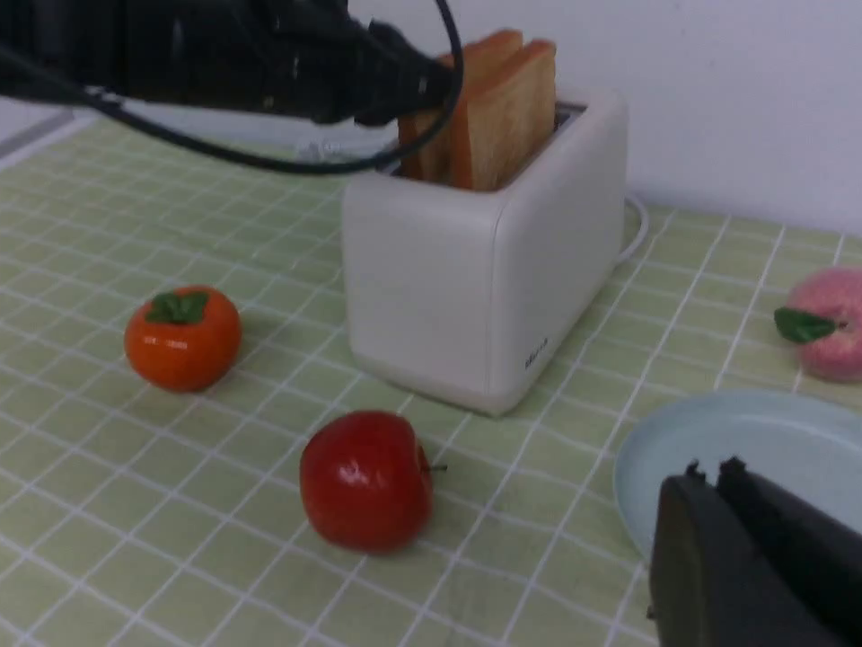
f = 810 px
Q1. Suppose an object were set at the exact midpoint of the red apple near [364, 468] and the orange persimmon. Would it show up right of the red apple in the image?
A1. no

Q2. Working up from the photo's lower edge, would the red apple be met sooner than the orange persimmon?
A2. yes

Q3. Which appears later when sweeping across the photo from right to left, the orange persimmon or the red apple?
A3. the orange persimmon

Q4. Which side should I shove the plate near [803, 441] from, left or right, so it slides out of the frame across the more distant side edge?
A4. right

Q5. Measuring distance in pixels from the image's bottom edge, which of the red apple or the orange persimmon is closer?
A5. the red apple

